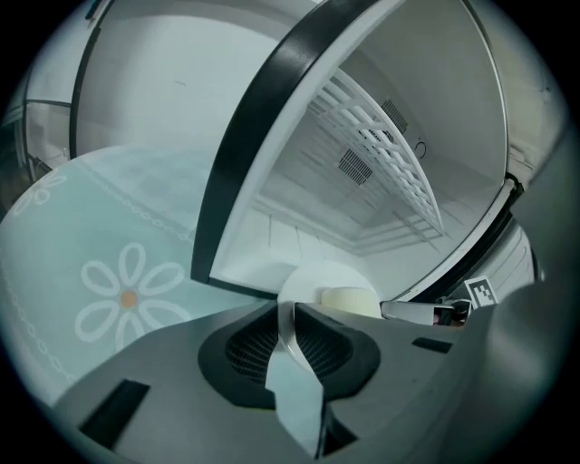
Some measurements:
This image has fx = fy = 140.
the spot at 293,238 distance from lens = 0.276 m
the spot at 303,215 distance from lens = 0.340 m
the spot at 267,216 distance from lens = 0.275 m
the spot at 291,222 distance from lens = 0.306 m
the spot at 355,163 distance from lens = 0.269 m
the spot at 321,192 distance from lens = 0.310 m
